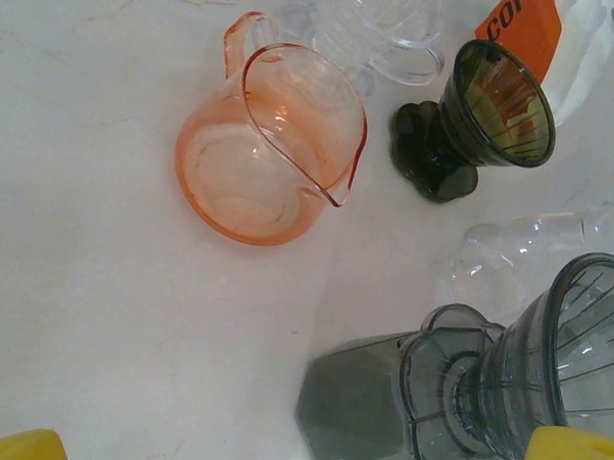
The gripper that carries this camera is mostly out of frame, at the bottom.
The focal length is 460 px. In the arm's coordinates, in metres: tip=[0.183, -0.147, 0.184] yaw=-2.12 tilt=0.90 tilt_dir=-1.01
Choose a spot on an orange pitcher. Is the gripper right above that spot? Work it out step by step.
Orange pitcher: pixel (236, 182)
Where the gripper would land: (134, 442)
Offset right in the image ~ 0.050 m
Offset up in the image ~ 0.164 m
Image right, in the arm's axes = (cos(yaw), sin(yaw)) = (cos(-2.12), sin(-2.12)) = (-0.522, -0.853)
Image up, in the arm's axes = (-sin(yaw), cos(yaw)) = (0.853, -0.522)
Move = offset right * image right + offset up * image up = 0.050 * (-0.522, -0.853) + 0.164 * (0.853, -0.522) = (0.114, -0.128) m
Target = tip + move = (0.183, -0.147) + (0.114, -0.128) = (0.297, -0.275) m
Length of the move = sqrt(0.114**2 + (-0.128)**2) = 0.171 m
Lined up (within 0.02 m)? 0.171 >= 0.02, so no
